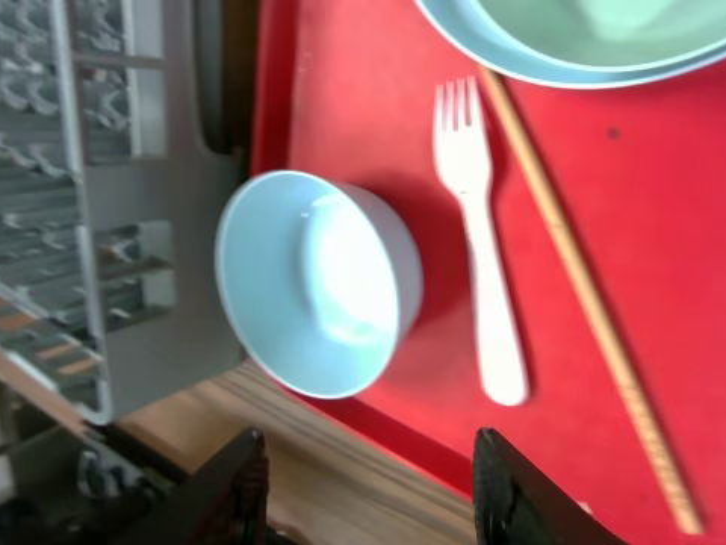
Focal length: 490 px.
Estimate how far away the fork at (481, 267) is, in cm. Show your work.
True size ≈ 15.8 cm
Edges: (448, 81), (506, 405)
Apparent size = sqrt((506 - 448)^2 + (405 - 81)^2) = 329 px
Depth = focal length * true size / apparent size = 490 * 15.8 / 329 = 23.5 cm
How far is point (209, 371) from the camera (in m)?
0.354
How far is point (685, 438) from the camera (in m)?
0.208
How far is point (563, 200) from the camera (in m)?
0.211
